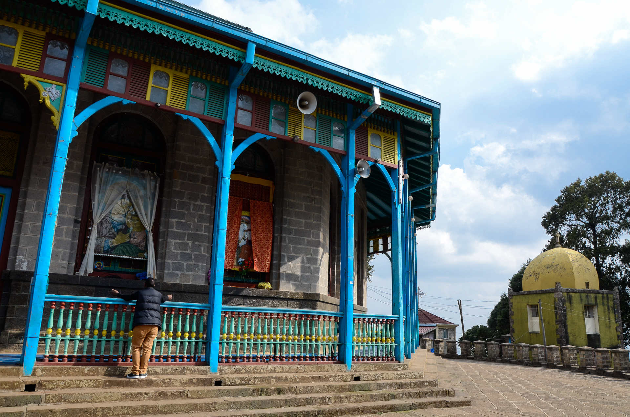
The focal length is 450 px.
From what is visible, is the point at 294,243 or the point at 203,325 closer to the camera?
the point at 203,325

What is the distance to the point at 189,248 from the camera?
884 centimetres

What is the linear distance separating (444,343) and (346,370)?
18.0m

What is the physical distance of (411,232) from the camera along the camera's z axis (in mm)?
13562

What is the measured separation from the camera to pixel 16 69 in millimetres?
6082

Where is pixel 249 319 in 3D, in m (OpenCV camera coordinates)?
(-1.27, 2.16, 8.71)

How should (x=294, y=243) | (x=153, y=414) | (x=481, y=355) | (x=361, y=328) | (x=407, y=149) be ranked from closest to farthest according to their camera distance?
(x=153, y=414) < (x=361, y=328) < (x=294, y=243) < (x=407, y=149) < (x=481, y=355)

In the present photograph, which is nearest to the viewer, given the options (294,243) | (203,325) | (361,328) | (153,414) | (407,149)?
(153,414)

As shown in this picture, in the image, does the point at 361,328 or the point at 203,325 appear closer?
the point at 203,325

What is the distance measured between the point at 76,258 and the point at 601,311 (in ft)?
87.2

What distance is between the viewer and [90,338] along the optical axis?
5.98 m

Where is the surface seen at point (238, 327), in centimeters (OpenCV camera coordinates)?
(-117, 183, 685)

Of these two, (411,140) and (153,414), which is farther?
(411,140)

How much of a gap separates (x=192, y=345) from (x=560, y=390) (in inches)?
331

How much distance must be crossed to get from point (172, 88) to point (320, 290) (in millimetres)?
5301

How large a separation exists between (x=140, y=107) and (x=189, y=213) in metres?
2.30

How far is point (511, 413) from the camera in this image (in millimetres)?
6625

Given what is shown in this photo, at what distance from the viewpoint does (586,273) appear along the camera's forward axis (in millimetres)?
25547

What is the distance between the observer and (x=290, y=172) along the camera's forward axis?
33.0 feet

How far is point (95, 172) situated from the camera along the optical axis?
841 centimetres

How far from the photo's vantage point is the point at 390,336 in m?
8.46

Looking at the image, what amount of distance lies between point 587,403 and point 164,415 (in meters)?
7.62

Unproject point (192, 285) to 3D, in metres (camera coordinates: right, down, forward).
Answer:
(-2.35, 1.47, 8.55)
